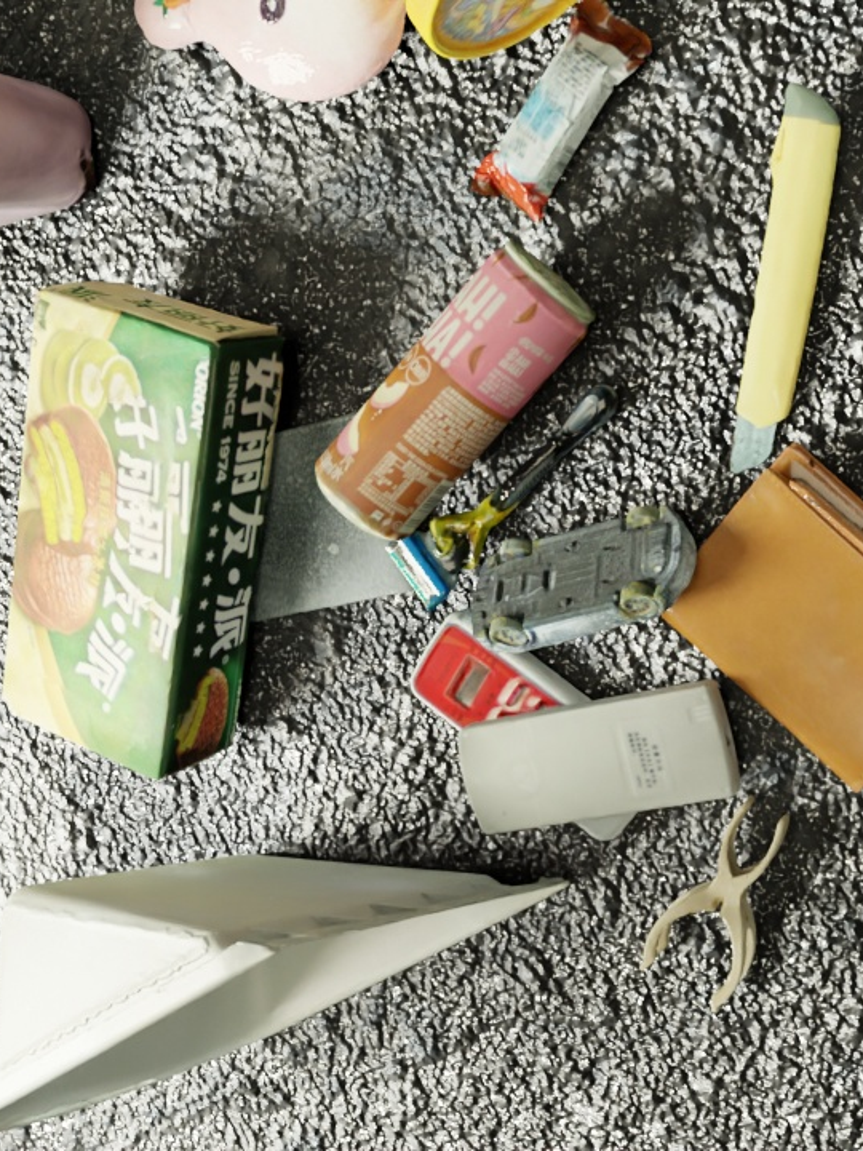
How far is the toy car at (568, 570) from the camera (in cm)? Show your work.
Edges: (468, 609), (696, 550)
Physical size across the line of sight ≈ 11.3 cm
Size in the image = √((696 - 468)² + (609 - 550)²) = 236 px
Focal length ≈ 1470 px
Distance from the camera = focal length · physical size / size in the image = 1470 · 11.3 / 236 = 70.4 cm
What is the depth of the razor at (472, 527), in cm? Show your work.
Edges: (396, 568), (616, 401)
Physical size across the line of sight ≈ 13.6 cm
Size in the image = √((616 - 396)² + (568 - 401)²) = 276 px
Distance from the camera = focal length · physical size / size in the image = 1470 · 13.6 / 276 = 72.4 cm
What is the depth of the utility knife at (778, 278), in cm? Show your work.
Edges: (810, 88), (753, 470)
Physical size across the line of sight ≈ 17.4 cm
Size in the image = √((810 - 753)² + (470 - 88)²) = 386 px
Distance from the camera = focal length · physical size / size in the image = 1470 · 17.4 / 386 = 66.3 cm
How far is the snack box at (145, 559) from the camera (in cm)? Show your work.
Edges: (167, 296), (117, 763)
Physical size across the line of sight ≈ 24.6 cm
Size in the image = √((167 - 117)² + (763 - 296)²) = 470 px
Distance from the camera = focal length · physical size / size in the image = 1470 · 24.6 / 470 = 76.9 cm
